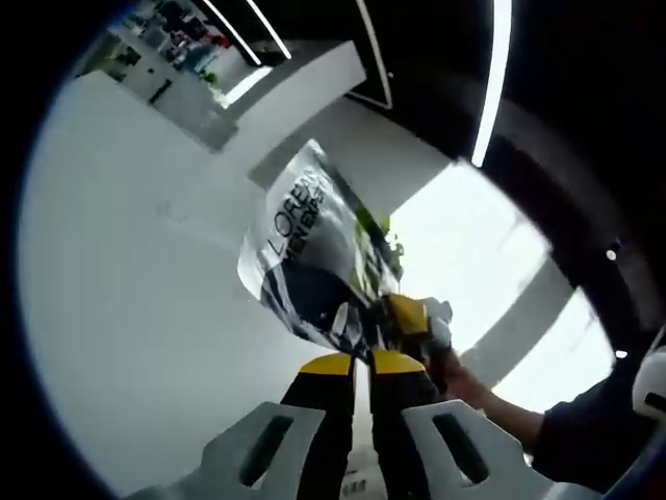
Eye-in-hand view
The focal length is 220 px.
Question: Using depth, how far is the spot at pixel 474,355 from the spot at pixel 464,324, in metres? A rough figure will do.
Answer: 0.4

Question: In this photo, does the spot at pixel 407,170 lie less than 6 m from the point the shot was taken from?
Answer: yes

Question: Estimate how far from the lens the spot at pixel 215,198 is. I need it in metres. A rough figure will do.
Answer: 0.5

